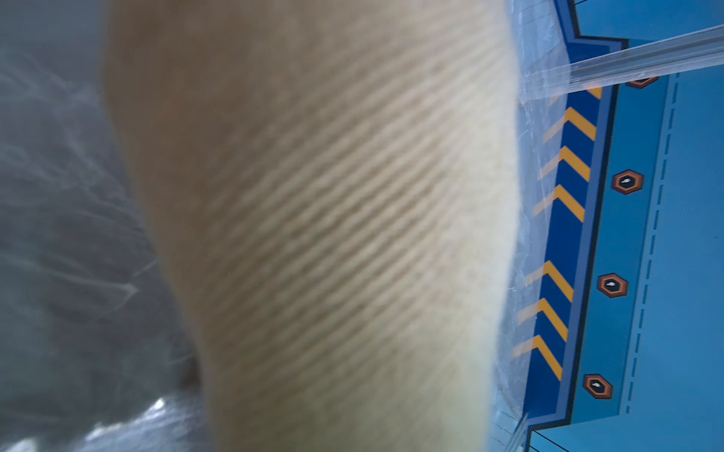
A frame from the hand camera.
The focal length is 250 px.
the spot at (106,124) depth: 7.1 cm
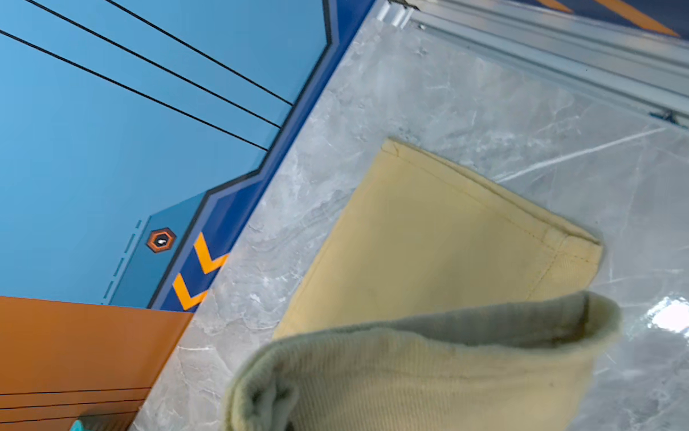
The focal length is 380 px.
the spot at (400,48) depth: 48.0 cm
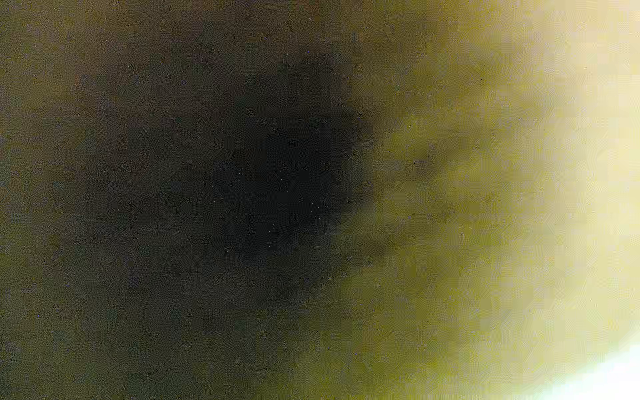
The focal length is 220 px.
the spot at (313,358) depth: 4.5 cm
